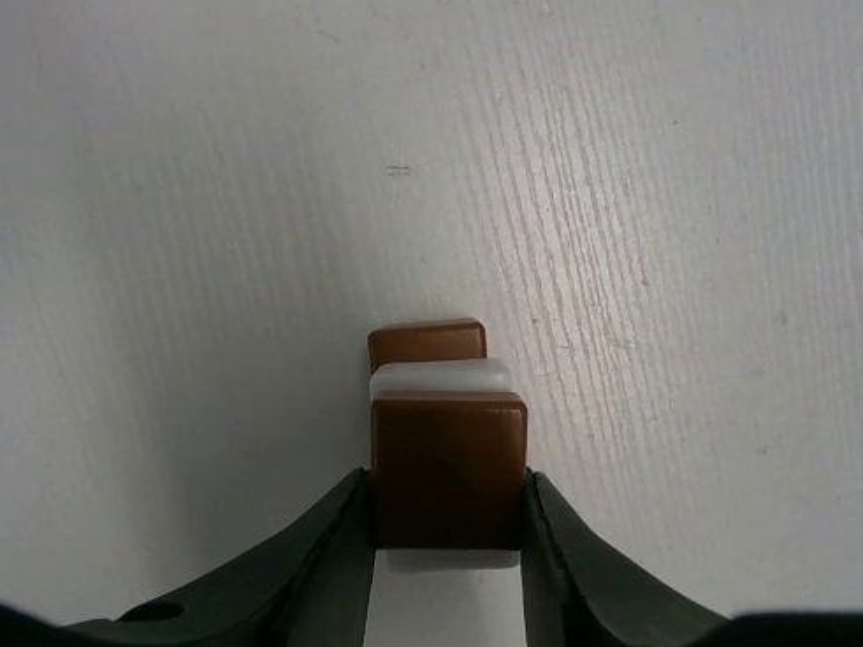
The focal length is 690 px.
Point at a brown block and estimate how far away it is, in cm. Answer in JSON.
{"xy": [449, 449], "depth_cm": 13.5}
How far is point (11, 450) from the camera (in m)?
0.200
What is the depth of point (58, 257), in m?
0.193
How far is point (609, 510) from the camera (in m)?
0.214
